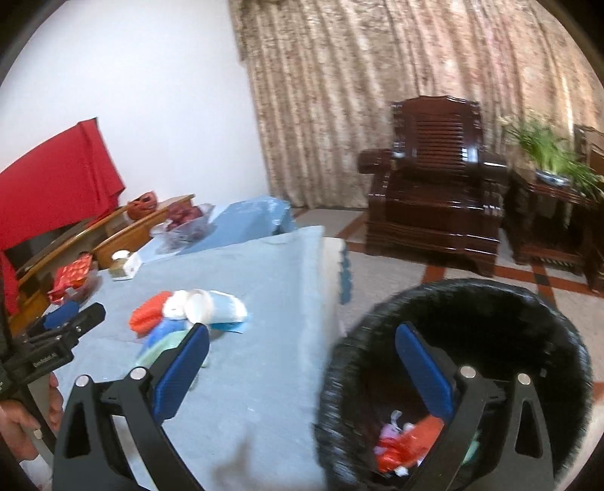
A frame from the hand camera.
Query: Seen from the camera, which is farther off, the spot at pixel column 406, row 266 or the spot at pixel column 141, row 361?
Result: The spot at pixel column 406, row 266.
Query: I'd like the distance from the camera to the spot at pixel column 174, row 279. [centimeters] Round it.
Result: 52cm.
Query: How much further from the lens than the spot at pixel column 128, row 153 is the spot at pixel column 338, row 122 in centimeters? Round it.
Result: 60cm.
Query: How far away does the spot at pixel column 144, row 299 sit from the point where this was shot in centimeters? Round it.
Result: 46cm.
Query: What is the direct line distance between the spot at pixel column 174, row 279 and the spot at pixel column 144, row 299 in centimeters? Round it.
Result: 10cm.
